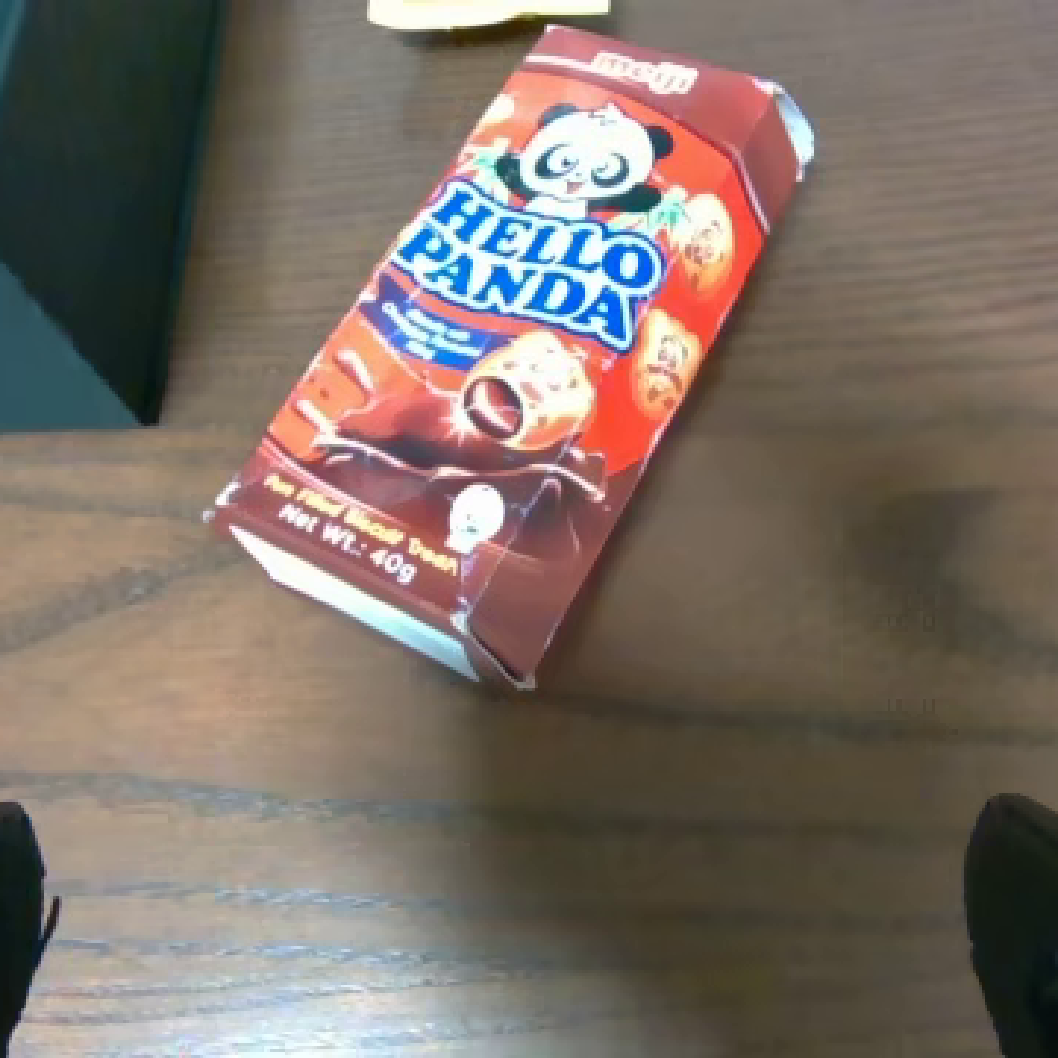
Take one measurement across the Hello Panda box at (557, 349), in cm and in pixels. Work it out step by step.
Actual size ~ 6.9 cm
Edge pixels: (387, 259), (677, 413)
Size in the image = sqrt((677 - 387)**2 + (413 - 259)**2) = 328 px
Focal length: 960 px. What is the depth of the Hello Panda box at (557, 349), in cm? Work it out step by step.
Distance = focal length * actual size / size in the image = 960 * 6.9 / 328 = 20.2 cm
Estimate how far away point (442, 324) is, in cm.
19.3
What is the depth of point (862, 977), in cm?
18.0
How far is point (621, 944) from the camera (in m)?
0.18
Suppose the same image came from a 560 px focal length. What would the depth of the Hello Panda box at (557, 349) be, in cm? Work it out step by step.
Distance = focal length * actual size / size in the image = 560 * 6.9 / 328 = 11.8 cm
